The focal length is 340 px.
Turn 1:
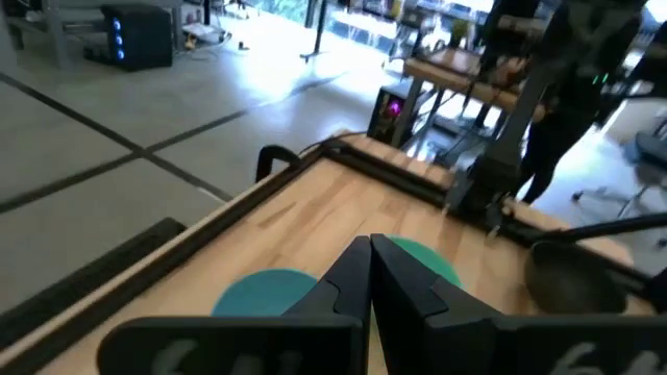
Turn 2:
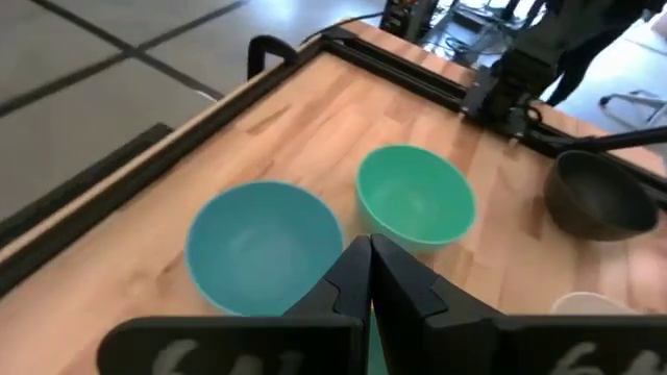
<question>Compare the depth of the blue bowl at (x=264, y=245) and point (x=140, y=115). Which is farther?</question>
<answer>Point (x=140, y=115).</answer>
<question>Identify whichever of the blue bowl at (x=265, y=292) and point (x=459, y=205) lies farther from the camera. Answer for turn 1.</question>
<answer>Point (x=459, y=205).</answer>
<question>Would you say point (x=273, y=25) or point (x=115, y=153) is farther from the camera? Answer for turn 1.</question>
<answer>Point (x=273, y=25).</answer>
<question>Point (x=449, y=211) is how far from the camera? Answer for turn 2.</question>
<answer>About 0.44 m.</answer>
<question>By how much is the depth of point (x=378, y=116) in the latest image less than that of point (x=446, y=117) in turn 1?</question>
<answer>2.56 m.</answer>
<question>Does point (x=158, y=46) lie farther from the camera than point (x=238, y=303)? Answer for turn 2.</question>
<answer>Yes.</answer>
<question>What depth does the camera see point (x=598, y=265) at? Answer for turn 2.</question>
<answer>About 0.49 m.</answer>
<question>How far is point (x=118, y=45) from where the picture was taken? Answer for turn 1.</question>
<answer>About 2.92 m.</answer>
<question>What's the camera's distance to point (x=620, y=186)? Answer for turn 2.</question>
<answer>About 0.52 m.</answer>
